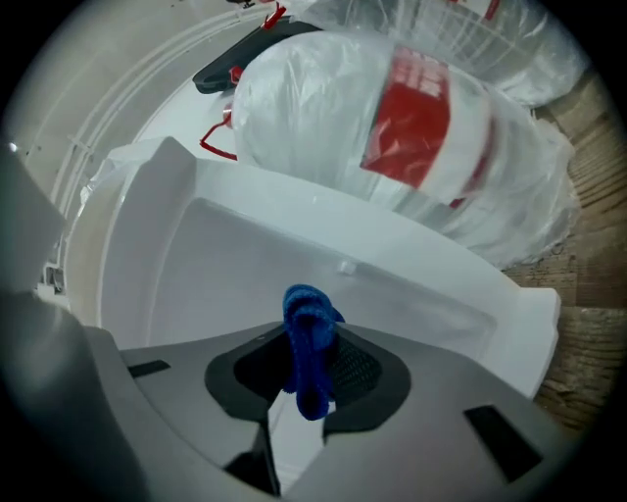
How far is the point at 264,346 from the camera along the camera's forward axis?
6.7 centimetres

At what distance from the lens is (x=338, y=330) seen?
0.084m

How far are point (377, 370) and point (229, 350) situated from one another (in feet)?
0.223

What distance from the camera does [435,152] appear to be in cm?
8.7

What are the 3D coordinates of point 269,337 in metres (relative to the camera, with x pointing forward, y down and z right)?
(0.075, 0.049, -0.025)

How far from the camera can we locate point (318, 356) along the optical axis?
0.088 metres

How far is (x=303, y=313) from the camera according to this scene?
96 millimetres

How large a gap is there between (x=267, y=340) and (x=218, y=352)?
0.026 m

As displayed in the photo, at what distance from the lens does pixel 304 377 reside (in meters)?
0.080

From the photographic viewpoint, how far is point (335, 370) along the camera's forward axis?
8.4 centimetres

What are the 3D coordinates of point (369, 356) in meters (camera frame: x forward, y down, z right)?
(0.059, 0.050, 0.026)

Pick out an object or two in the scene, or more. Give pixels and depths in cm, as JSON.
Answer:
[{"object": "small bunched blue cloth", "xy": [311, 364], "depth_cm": 8.4}]

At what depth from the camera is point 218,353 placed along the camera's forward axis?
53mm
